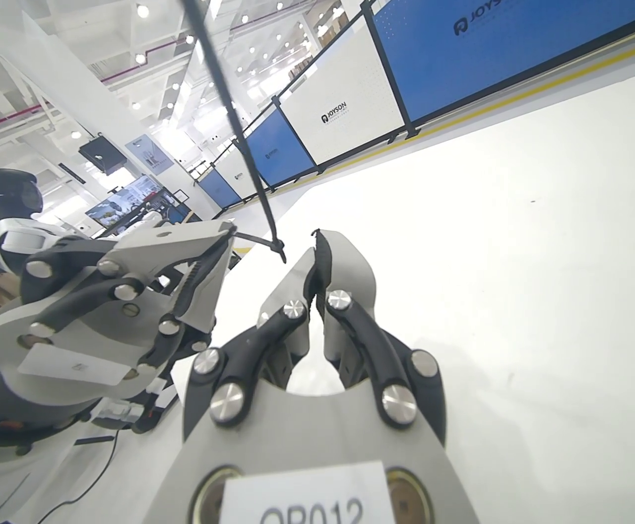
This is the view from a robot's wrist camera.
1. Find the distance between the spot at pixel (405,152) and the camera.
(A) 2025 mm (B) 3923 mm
A
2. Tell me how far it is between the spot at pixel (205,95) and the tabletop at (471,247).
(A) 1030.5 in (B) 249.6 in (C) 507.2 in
B
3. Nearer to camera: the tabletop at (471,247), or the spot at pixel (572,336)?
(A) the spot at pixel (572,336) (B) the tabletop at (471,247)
A
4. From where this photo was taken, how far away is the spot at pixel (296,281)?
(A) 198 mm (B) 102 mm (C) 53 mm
B
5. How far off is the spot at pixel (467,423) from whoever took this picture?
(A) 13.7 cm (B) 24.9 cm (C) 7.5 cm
A
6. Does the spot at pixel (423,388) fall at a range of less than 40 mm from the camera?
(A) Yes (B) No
B
